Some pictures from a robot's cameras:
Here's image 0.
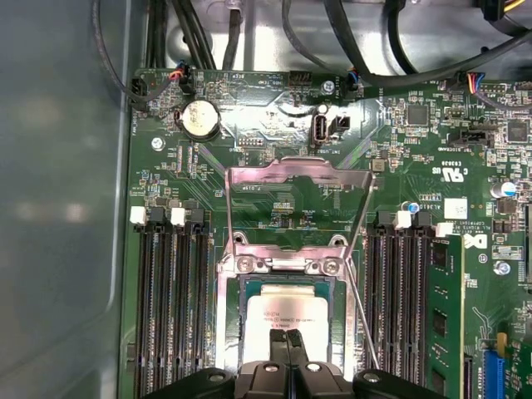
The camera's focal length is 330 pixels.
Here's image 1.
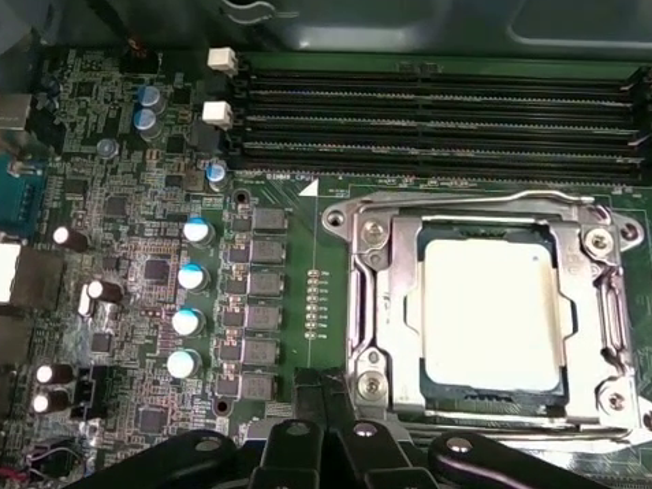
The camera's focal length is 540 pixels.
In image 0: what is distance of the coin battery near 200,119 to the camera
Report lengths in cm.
About 17.9 cm from the camera.
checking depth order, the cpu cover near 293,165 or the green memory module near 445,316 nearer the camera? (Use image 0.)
The cpu cover is nearer the lens.
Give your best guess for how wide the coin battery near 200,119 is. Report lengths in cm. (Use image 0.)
roughly 2.1 cm
